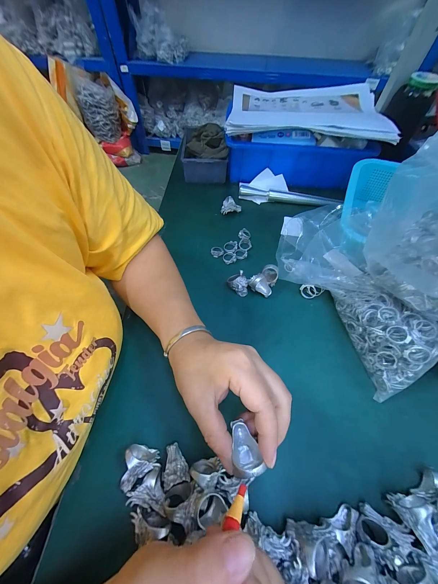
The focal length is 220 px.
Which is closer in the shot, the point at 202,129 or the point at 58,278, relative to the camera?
the point at 58,278

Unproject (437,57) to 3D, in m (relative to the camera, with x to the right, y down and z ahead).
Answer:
(1.069, -1.144, 1.075)

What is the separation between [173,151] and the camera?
220.4 cm

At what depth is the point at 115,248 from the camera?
0.724 feet

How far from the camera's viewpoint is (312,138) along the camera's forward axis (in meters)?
0.411

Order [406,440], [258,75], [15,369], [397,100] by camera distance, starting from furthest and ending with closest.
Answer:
[258,75] → [397,100] → [406,440] → [15,369]

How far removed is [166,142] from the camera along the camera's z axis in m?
2.106

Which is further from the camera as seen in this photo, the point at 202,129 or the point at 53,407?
the point at 202,129

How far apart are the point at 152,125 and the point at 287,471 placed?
266.4 cm

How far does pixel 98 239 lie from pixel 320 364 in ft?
0.967

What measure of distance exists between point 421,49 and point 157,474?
70.6cm

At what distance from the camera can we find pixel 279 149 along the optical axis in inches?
16.83

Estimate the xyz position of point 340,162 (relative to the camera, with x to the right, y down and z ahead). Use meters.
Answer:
(0.244, -0.260, 0.441)

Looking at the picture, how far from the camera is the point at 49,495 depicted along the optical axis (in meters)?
0.181

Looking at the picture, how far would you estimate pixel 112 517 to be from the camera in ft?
0.682

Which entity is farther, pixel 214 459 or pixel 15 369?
pixel 214 459

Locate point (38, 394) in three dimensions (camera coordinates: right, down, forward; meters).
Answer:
(-0.144, 0.082, 0.175)

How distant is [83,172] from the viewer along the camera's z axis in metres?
0.167

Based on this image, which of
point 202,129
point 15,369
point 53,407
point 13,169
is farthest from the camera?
point 202,129

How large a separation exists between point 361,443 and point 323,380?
0.231ft

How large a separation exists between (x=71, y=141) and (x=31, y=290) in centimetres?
10.8

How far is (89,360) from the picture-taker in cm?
20.4

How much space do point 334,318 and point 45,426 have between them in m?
0.347
